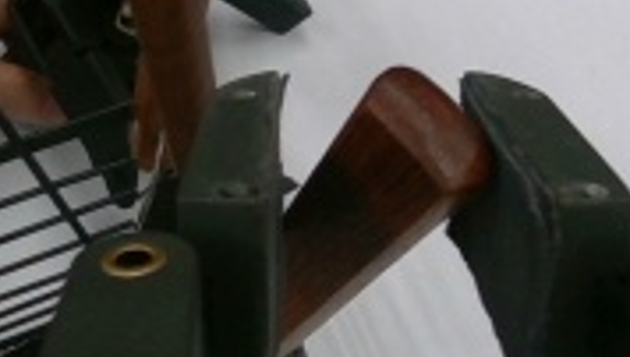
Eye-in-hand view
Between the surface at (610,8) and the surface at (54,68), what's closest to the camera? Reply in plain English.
the surface at (54,68)
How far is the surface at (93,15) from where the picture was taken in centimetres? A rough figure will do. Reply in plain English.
26 cm, roughly.
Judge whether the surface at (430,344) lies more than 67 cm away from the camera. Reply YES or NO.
NO.
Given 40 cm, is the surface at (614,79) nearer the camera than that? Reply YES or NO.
YES.
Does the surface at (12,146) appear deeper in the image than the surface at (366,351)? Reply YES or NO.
NO.
